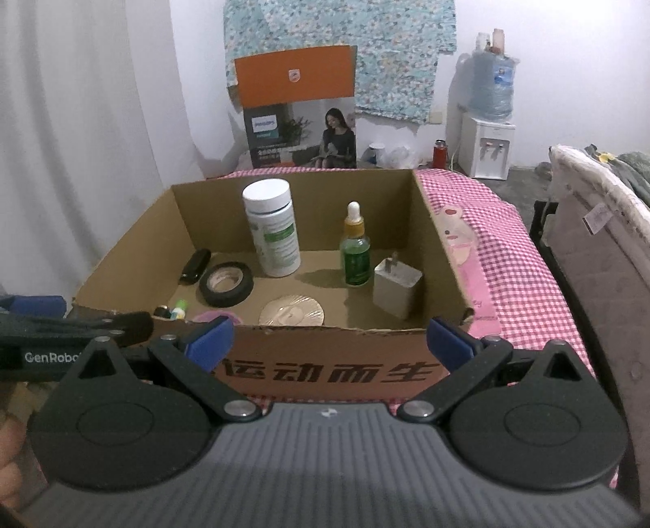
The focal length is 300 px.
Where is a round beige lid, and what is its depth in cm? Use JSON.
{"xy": [291, 310], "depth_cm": 26.0}
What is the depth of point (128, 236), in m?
0.267
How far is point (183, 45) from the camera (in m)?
1.068
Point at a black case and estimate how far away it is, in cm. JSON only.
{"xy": [194, 266], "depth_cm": 36.7}
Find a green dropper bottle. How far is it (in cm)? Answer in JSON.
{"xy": [356, 251], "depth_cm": 31.1}
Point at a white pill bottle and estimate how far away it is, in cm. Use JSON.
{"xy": [272, 231], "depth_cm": 32.2}
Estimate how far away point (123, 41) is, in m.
0.894
